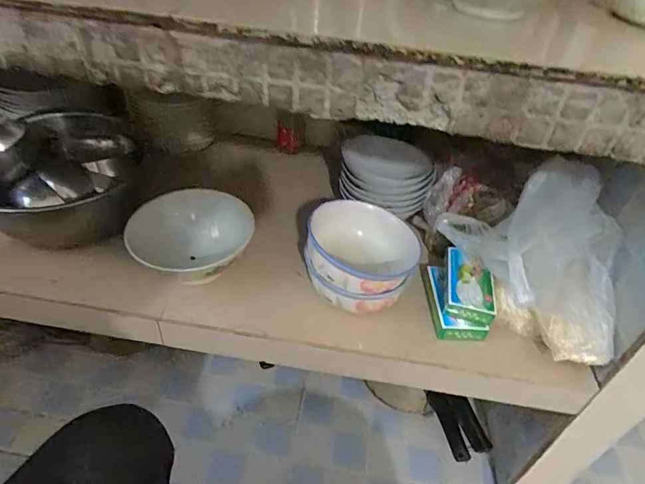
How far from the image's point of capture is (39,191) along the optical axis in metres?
0.61

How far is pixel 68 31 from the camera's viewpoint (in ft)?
1.20

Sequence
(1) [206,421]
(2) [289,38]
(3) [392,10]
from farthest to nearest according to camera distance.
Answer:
(1) [206,421] > (3) [392,10] > (2) [289,38]

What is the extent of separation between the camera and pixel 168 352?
919mm

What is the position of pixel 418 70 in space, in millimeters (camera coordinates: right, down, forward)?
(78, -138, 346)

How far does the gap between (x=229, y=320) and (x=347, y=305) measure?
170 millimetres

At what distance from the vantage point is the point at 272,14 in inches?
20.55

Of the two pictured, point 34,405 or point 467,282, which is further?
point 34,405

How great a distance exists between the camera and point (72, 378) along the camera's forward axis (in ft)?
2.91

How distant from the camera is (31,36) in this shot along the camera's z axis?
38.0 centimetres

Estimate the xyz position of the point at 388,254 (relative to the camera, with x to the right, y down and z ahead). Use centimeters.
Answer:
(9.9, 1.9, 63.9)

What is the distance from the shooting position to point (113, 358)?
0.92m

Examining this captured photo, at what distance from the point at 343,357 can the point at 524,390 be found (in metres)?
0.25

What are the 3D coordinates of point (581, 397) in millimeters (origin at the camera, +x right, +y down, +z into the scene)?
(348, 209, 575)

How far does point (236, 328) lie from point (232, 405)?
0.35 meters

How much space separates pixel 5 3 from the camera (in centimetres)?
34.4

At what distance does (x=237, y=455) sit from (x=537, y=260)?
25.60 inches

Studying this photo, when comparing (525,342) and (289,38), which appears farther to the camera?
(525,342)

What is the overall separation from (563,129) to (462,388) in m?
0.38

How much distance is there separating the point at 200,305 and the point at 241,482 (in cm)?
41.3

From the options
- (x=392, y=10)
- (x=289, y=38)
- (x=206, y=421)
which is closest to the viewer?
(x=289, y=38)

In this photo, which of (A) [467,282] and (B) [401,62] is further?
(A) [467,282]

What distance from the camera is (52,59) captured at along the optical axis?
0.39 metres
